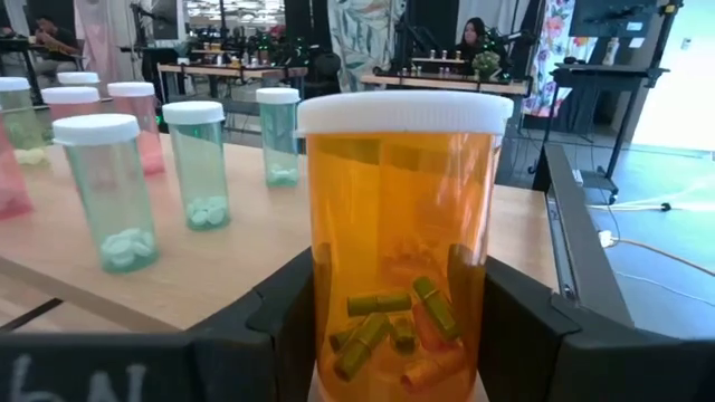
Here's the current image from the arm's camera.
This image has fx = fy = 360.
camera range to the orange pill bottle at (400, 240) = 7.2 centimeters
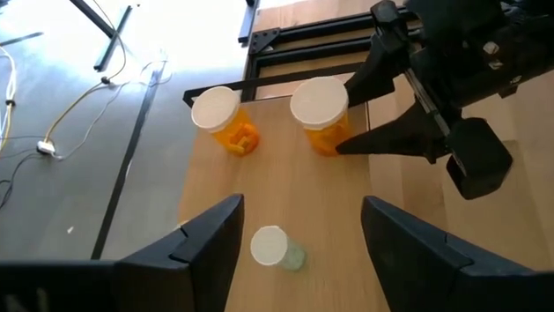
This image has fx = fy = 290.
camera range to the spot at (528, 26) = 17.9 centimeters
